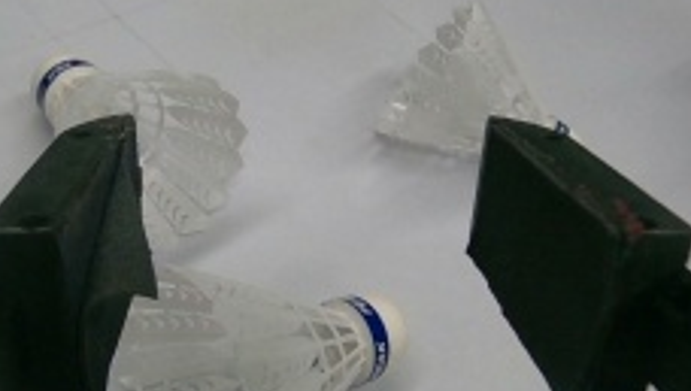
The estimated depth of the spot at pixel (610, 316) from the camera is 0.083 m.
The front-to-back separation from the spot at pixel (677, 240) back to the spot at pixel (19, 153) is 0.139 m.
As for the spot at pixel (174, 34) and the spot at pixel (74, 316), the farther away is the spot at pixel (174, 34).
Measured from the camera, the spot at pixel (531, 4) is 0.380 m away.
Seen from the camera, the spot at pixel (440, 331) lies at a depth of 0.222 m.
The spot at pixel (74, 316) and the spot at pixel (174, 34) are 0.227 m apart.
